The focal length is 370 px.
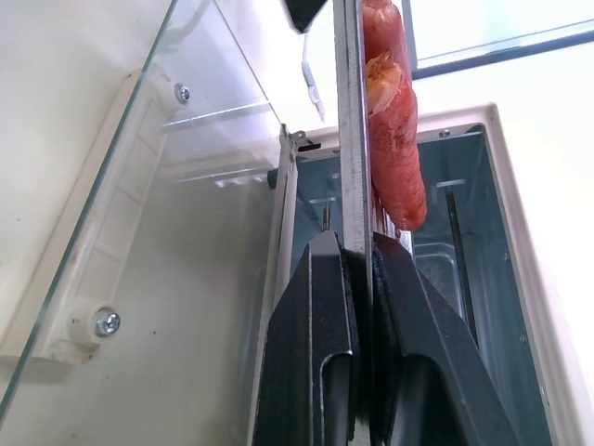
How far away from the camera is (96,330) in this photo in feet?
0.523

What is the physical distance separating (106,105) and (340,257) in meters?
0.164

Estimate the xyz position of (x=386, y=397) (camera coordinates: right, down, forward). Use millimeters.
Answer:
(16, 29, 61)

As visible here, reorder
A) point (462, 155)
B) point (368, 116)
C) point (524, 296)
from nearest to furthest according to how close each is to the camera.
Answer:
point (368, 116)
point (524, 296)
point (462, 155)

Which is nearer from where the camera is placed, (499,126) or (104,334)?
(104,334)

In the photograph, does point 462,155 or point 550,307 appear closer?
point 550,307

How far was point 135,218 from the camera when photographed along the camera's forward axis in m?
0.193

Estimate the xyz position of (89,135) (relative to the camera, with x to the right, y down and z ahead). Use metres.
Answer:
(-0.095, -0.041, 0.171)

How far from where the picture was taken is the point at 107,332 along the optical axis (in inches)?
6.48

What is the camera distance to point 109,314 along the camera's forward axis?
16.7 cm

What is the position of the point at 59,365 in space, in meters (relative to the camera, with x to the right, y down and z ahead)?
(-0.091, 0.056, 0.142)

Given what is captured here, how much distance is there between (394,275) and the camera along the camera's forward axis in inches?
2.71

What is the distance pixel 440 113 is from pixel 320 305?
246mm

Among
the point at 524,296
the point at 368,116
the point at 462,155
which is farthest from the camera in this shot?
the point at 462,155

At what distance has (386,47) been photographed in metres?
0.104

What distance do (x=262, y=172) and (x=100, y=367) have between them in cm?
23.3

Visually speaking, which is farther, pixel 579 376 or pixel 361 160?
pixel 579 376

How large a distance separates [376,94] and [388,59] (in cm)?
1.4

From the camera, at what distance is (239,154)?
12.71 inches

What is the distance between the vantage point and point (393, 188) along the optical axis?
5.06 inches

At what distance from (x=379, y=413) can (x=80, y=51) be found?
0.640 ft

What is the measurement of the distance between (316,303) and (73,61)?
172 millimetres

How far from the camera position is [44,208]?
14.5 cm
